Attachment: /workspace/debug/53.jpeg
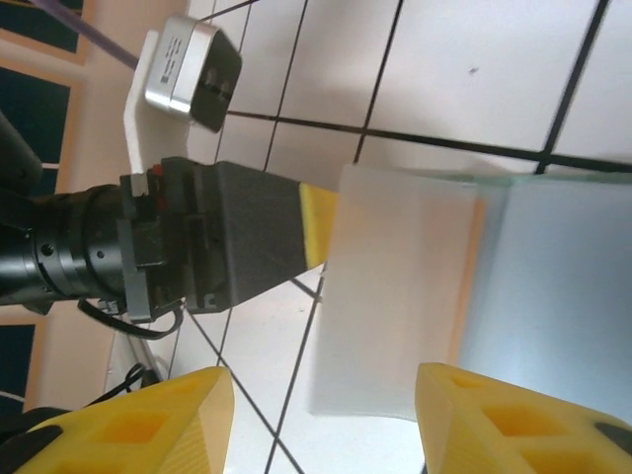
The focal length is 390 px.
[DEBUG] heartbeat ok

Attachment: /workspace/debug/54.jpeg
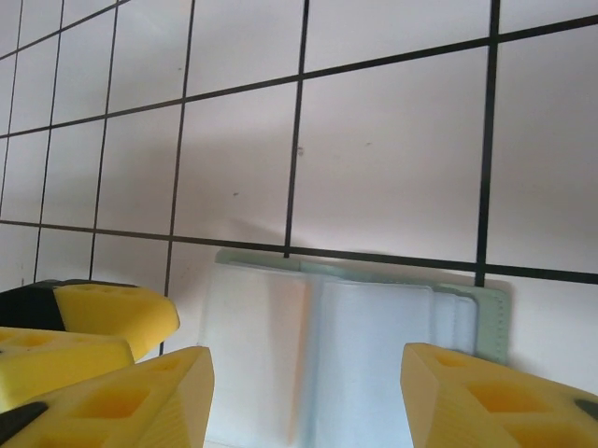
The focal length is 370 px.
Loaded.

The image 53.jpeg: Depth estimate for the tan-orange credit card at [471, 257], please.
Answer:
152 mm
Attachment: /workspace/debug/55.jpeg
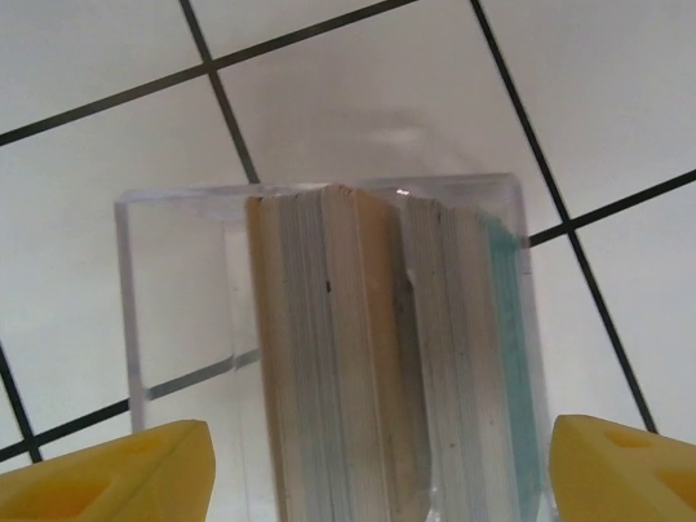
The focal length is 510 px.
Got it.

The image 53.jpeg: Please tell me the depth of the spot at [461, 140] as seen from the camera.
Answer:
167 mm
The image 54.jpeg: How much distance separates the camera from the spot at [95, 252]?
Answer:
313 mm
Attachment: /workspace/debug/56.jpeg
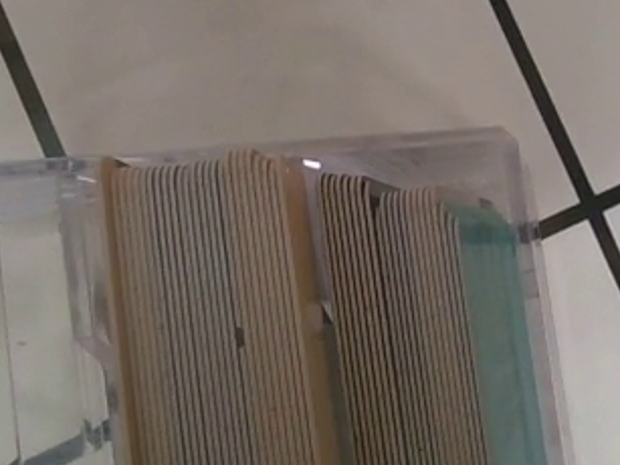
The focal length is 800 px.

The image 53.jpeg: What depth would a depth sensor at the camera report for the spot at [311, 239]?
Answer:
155 mm
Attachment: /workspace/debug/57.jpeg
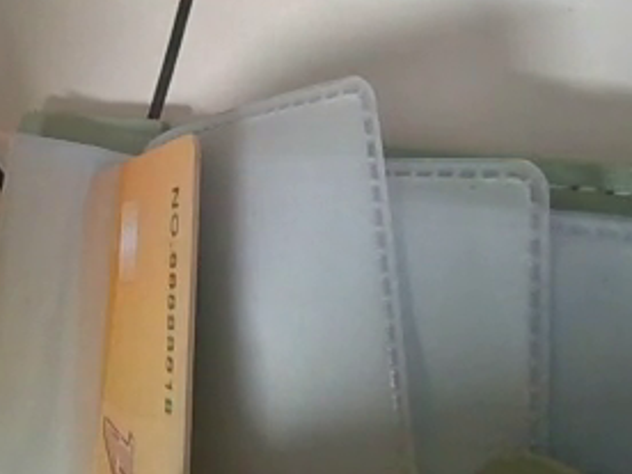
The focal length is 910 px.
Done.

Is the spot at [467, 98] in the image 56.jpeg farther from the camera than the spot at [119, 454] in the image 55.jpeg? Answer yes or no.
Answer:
yes
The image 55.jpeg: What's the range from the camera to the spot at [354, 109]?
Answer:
183 mm
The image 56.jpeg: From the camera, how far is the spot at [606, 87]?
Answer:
175 mm
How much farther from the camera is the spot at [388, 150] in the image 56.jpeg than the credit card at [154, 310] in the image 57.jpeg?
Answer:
54 mm
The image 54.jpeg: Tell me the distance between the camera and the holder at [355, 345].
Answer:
184 mm
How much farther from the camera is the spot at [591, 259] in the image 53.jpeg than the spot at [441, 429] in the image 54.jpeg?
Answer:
53 mm
